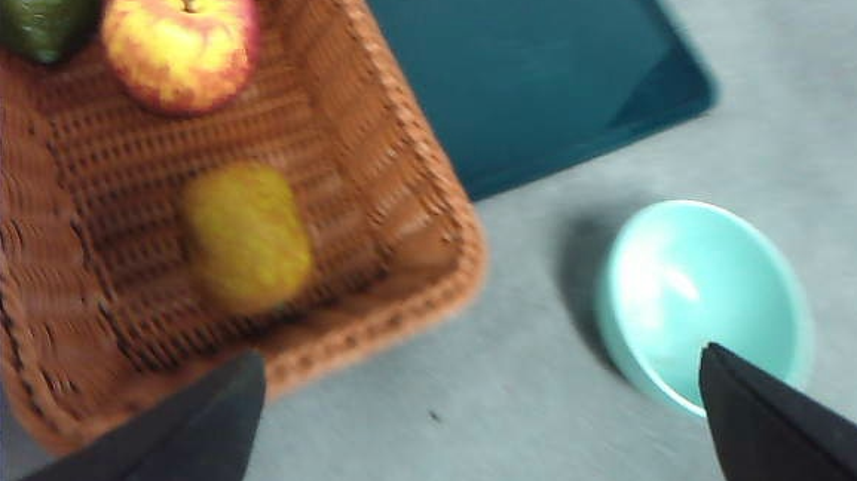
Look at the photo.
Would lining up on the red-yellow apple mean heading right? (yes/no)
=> No.
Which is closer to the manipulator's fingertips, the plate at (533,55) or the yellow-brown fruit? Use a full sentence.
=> Of the plate and the yellow-brown fruit, the fingers are closer to the yellow-brown fruit.
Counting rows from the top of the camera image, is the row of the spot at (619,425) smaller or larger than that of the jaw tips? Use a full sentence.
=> The row number is larger for the spot at (619,425).
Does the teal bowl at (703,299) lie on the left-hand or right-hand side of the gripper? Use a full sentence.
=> Relative to the end effector, the teal bowl falls on the right.
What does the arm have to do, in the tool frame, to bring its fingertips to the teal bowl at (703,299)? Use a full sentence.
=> In the end effector's own frame, reaching the teal bowl at (703,299) takes a move of 13.7 cm to the right, 13.5 cm down and 27.4 cm forward.
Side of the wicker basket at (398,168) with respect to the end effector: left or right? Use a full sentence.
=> The lateral correction needed for the wicker basket is to the left.
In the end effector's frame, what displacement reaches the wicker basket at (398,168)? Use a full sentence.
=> In the tool frame, the offset from the fingertips to the wicker basket at (398,168) is 4.5 cm to the left, 3.2 cm down and 22.3 cm forward.
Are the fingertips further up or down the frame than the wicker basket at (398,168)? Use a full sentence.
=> In the frame, the fingertips appear further down.
